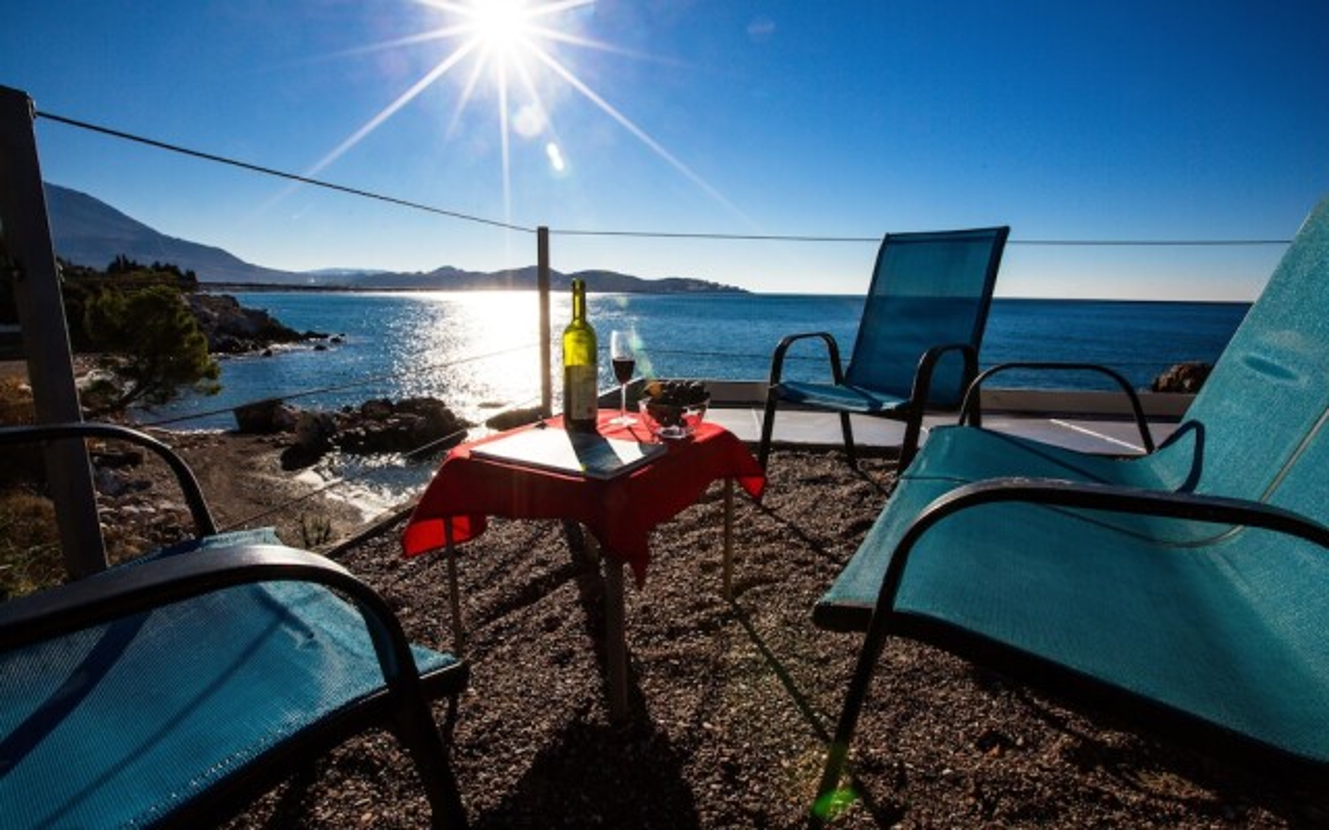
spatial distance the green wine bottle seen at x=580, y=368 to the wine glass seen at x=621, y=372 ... 0.10 m
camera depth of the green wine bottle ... 1.56 m
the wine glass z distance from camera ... 1.61 m
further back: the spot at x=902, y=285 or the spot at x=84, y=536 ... The spot at x=902, y=285
